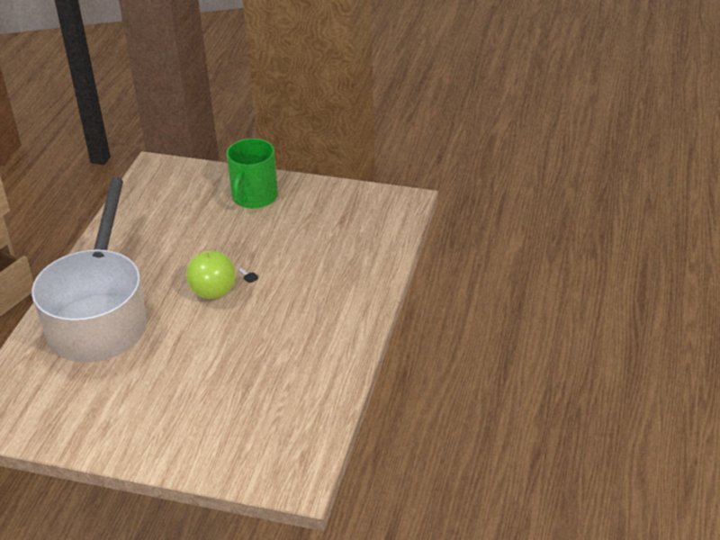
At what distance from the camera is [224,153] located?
12.554 feet

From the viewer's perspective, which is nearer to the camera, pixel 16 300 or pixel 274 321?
pixel 274 321

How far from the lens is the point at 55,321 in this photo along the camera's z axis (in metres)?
1.741

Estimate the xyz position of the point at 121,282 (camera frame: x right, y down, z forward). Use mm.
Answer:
(-401, 20, 1886)

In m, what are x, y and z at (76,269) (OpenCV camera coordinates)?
(-0.471, -0.001, 1.868)

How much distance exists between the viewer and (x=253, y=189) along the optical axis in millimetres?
2059

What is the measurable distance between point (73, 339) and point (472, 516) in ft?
4.055

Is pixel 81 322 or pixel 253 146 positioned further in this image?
pixel 253 146

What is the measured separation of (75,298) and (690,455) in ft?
5.306

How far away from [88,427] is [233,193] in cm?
54.0

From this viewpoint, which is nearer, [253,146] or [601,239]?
[253,146]

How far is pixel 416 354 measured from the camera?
3.066 m

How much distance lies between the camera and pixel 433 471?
9.042ft

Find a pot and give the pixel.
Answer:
(91, 296)

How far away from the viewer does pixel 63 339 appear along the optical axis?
1.764 metres

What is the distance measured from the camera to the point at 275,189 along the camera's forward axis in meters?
2.097

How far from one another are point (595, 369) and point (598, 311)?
0.231 meters

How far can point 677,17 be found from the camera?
4470 millimetres
